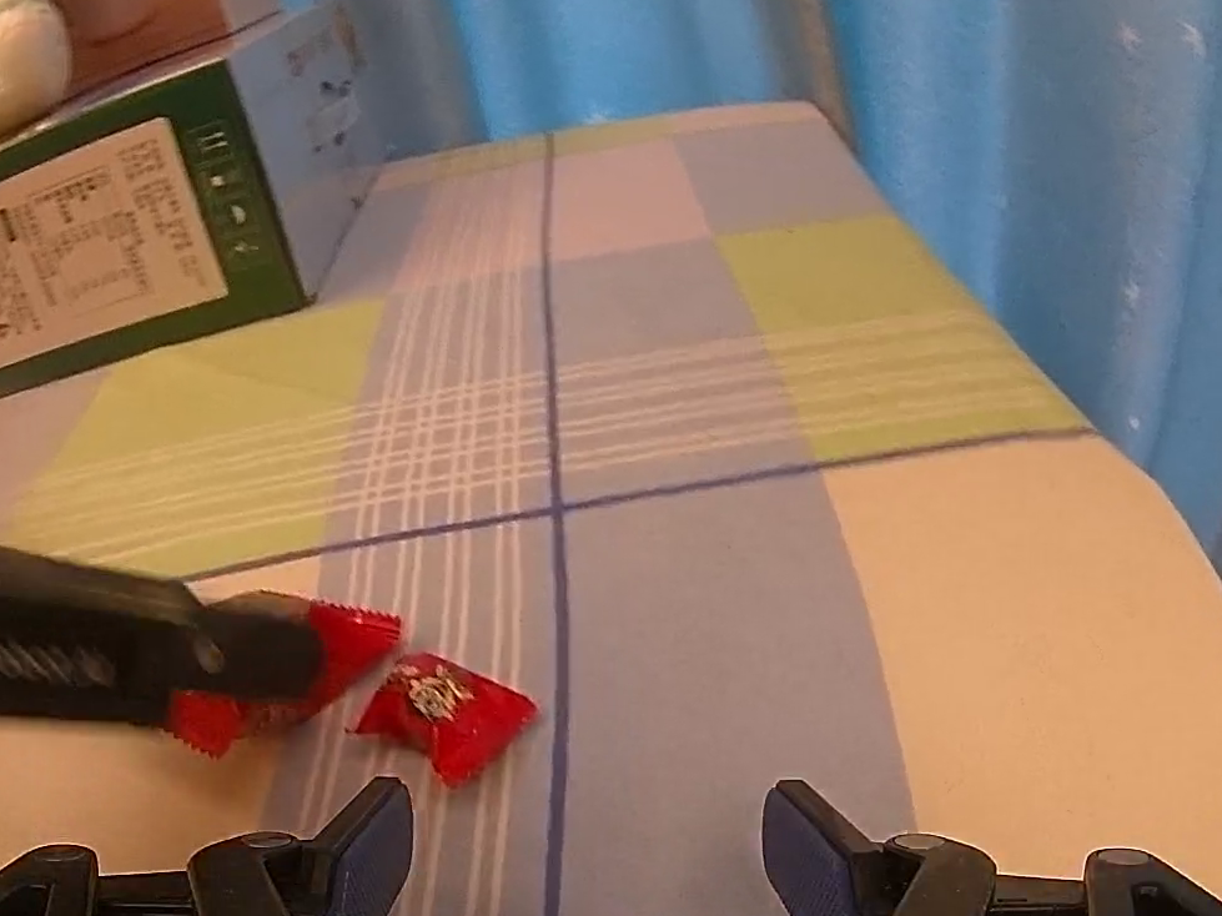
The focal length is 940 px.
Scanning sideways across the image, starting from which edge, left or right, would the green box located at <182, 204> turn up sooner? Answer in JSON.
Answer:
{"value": "left"}
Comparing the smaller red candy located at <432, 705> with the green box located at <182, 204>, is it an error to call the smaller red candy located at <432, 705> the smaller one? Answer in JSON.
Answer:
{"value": "no"}
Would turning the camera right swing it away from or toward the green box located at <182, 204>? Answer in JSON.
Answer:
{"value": "away from"}
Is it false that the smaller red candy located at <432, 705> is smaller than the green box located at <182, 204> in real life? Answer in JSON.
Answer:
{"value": "no"}
